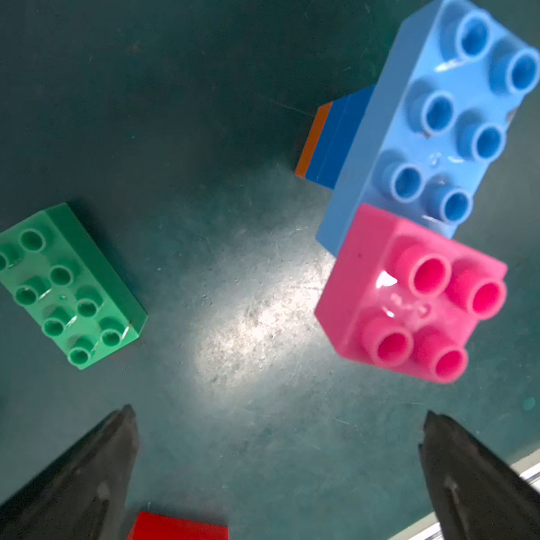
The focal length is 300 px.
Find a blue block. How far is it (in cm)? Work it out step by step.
Pixel: (460, 75)
Opposite edges: (365, 109), (485, 171)
Size in pixels = √((485 - 365)² + (171 - 109)²) = 135 px
Real size ≈ 3.5 cm
Depth = focal length × real size / size in pixels = 300 × 3.5 / 135 = 7.8 cm
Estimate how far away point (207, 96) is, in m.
0.13
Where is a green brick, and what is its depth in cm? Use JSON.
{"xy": [46, 259], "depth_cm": 12.2}
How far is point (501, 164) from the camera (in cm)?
16.2
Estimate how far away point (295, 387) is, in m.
0.18
